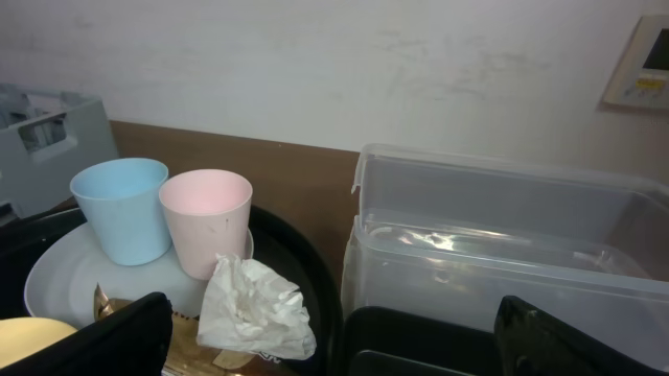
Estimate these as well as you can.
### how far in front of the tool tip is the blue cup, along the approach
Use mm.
It's 225mm.

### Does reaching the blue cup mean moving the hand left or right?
From what I can see, left.

